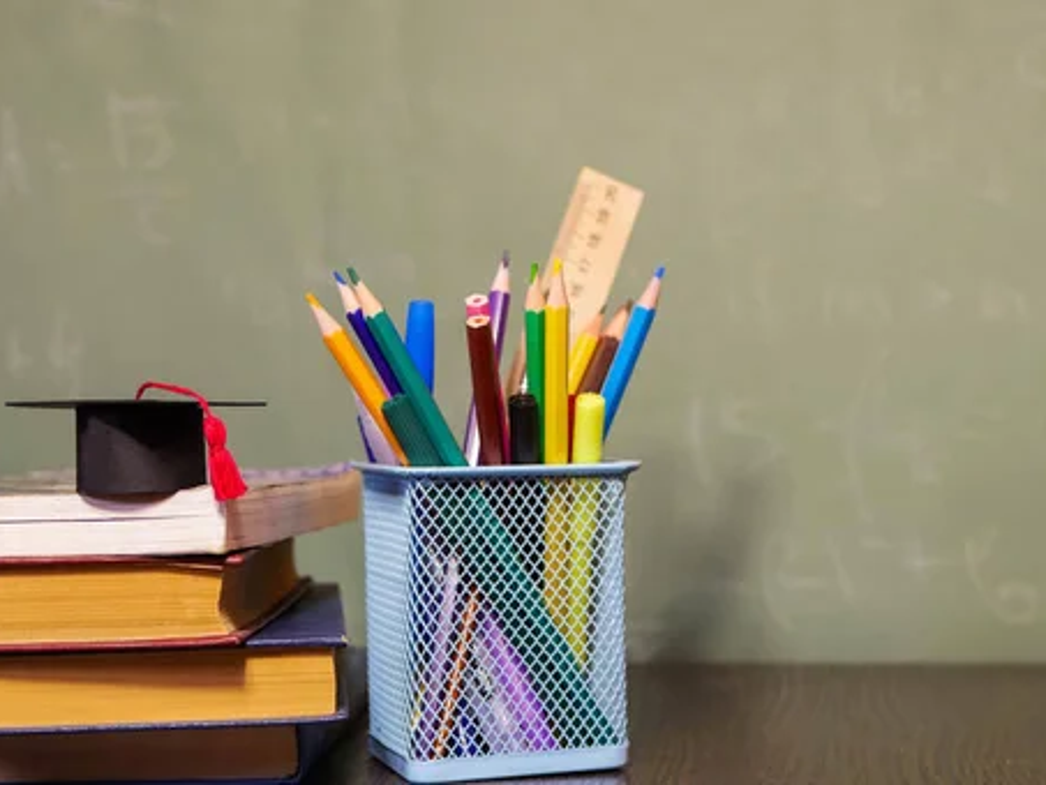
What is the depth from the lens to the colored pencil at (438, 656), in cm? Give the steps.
Opposite edges: (456, 558), (419, 753)
Real size across the line of sight ~ 8.5 cm
Apparent size = sqrt((456 - 419)**2 + (753 - 558)**2) = 198 px
Focal length ~ 1200 px
Distance = focal length * real size / apparent size = 1200 * 8.5 / 198 = 51.5 cm
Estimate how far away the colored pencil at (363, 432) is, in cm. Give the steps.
Opposite edges: (358, 407), (371, 463)
Real size across the line of sight ~ 2.7 cm
Apparent size = sqrt((371 - 358)**2 + (463 - 407)**2) = 57 px
Distance = focal length * real size / apparent size = 1200 * 2.7 / 57 = 56.8 cm
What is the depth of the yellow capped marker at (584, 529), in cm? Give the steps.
Opposite edges: (589, 392), (575, 654)
Real size across the line of sight ~ 11.5 cm
Apparent size = sqrt((589 - 575)**2 + (654 - 392)**2) = 262 px
Distance = focal length * real size / apparent size = 1200 * 11.5 / 262 = 52.7 cm
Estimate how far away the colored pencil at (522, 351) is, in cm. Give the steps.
Opposite edges: (538, 265), (512, 394)
Real size across the line of sight ~ 6.3 cm
Apparent size = sqrt((538 - 512)**2 + (394 - 265)**2) = 132 px
Distance = focal length * real size / apparent size = 1200 * 6.3 / 132 = 57.3 cm
